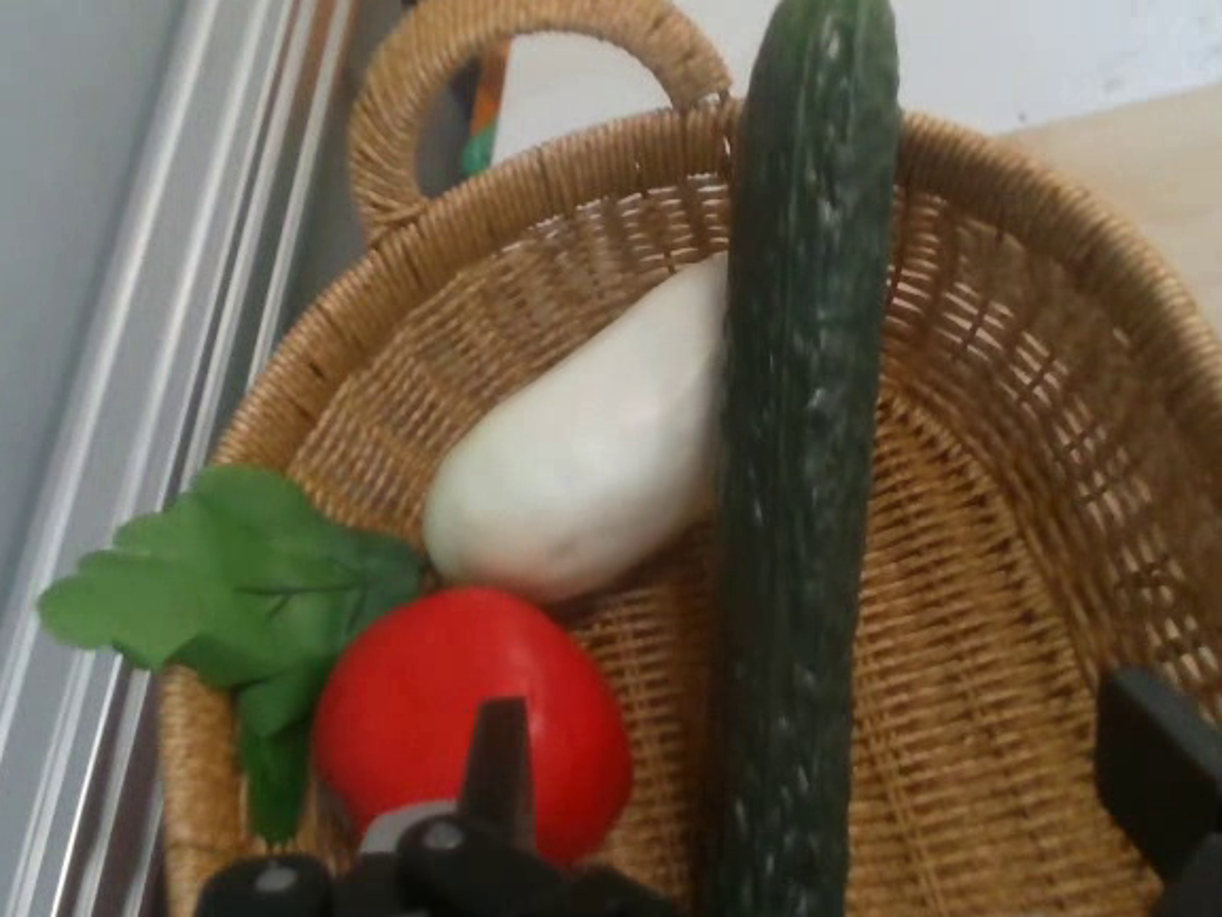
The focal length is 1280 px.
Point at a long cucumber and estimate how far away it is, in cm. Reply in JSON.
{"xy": [800, 427], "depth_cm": 29.7}
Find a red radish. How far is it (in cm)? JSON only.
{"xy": [448, 712], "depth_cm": 30.4}
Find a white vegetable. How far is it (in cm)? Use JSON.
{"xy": [582, 468], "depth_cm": 33.0}
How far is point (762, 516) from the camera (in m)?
0.301
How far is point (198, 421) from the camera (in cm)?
54.6
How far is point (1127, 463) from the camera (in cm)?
31.9
